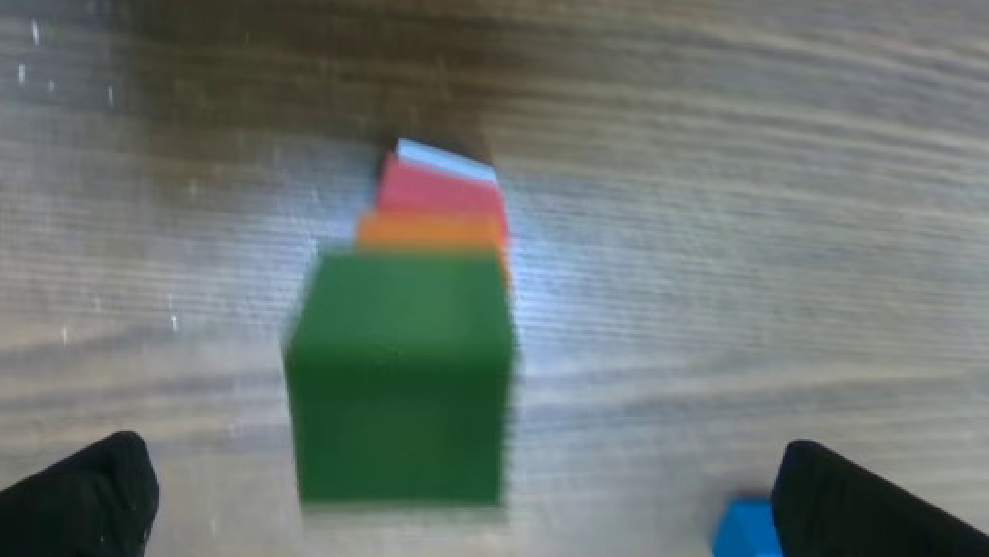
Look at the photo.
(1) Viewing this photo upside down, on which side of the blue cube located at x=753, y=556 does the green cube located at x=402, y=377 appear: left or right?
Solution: right
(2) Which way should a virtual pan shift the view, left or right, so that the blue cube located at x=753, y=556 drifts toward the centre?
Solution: right
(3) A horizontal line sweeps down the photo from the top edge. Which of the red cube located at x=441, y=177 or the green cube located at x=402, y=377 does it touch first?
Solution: the red cube
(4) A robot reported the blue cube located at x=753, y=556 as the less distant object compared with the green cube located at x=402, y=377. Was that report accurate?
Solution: no
